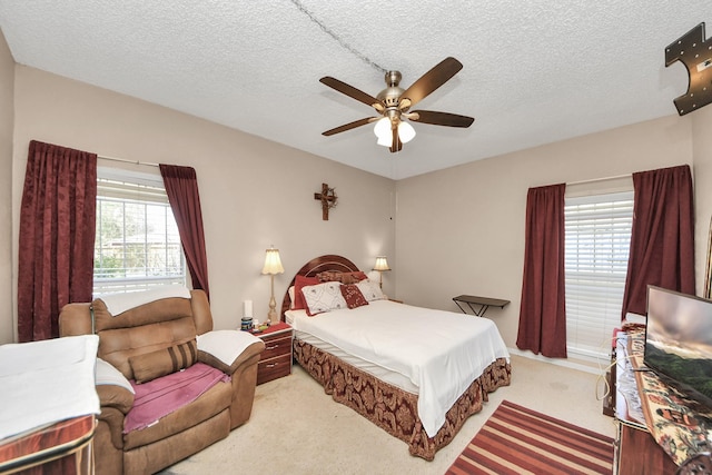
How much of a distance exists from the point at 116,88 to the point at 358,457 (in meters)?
3.50

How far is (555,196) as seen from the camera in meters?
3.36

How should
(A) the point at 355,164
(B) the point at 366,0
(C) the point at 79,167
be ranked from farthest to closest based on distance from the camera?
(A) the point at 355,164
(C) the point at 79,167
(B) the point at 366,0

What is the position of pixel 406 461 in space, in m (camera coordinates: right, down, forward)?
(0.35, 1.54, 1.92)

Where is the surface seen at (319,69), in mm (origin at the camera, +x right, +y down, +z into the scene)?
(-265, -1231, 2043)

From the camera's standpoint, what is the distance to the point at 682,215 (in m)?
2.58

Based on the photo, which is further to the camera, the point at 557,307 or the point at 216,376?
the point at 557,307

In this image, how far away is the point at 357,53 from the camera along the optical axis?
6.10 feet

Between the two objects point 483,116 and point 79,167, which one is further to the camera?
point 483,116

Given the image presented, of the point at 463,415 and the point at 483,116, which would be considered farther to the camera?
the point at 483,116

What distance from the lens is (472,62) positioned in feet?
6.41

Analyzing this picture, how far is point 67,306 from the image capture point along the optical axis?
1983mm

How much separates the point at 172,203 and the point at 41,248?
926 millimetres

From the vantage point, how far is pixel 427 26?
1.63 metres

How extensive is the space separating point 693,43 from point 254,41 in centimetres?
236

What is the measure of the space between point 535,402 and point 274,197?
351cm

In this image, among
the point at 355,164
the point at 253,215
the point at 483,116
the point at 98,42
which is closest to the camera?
the point at 98,42

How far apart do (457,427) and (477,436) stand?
148 mm

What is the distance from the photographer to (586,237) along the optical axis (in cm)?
328

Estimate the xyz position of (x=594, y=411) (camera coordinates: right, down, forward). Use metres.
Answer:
(2.09, 1.52, 2.45)

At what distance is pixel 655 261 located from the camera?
275 centimetres

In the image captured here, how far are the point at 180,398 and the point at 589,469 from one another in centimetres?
271

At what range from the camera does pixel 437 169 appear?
15.0ft
